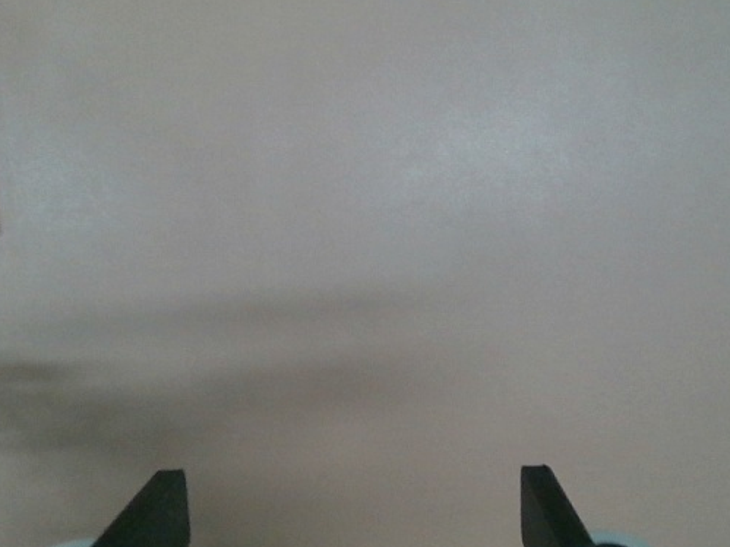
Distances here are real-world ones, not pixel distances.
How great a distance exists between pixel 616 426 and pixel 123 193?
59.1 centimetres

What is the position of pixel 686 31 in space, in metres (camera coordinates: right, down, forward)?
(0.327, -0.247, 0.552)

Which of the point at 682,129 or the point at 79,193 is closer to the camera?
the point at 682,129

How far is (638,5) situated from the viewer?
1.815 ft

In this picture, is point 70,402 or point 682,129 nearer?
point 682,129

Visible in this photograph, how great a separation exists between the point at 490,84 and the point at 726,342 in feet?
1.23

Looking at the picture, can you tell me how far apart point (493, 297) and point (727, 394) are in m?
0.28

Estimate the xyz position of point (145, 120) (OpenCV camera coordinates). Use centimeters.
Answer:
(-23.2, -16.2, 60.8)

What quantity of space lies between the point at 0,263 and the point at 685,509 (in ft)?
2.64

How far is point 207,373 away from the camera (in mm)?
634

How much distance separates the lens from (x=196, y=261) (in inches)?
24.44

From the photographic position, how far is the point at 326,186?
60.0 centimetres

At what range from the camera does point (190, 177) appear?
0.61m

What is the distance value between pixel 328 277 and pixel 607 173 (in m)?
0.31

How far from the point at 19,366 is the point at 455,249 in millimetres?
502

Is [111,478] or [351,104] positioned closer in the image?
[351,104]

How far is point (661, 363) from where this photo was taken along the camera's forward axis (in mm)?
593

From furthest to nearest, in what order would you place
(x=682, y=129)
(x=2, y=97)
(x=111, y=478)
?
(x=111, y=478) → (x=2, y=97) → (x=682, y=129)

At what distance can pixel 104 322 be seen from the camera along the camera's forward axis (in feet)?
2.09

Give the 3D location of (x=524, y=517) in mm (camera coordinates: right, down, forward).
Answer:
(42, 64, 148)

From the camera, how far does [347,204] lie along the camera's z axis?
0.60 m

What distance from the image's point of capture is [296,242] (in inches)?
24.00

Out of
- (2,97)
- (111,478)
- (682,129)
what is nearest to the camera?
(682,129)
